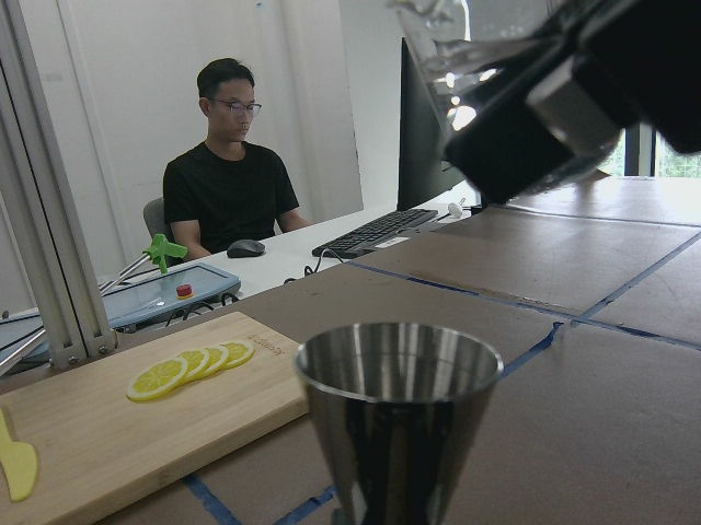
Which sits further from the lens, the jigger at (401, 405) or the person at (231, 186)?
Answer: The person.
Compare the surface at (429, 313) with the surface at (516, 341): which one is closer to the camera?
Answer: The surface at (516, 341).
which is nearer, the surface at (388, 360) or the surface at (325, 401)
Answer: The surface at (325, 401).
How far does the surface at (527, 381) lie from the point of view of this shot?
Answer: Around 43.9 cm.
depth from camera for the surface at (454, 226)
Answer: Around 97.7 cm.
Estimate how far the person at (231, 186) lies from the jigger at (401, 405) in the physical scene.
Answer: Around 178.7 cm.
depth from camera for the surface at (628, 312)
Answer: Around 54.0 cm.
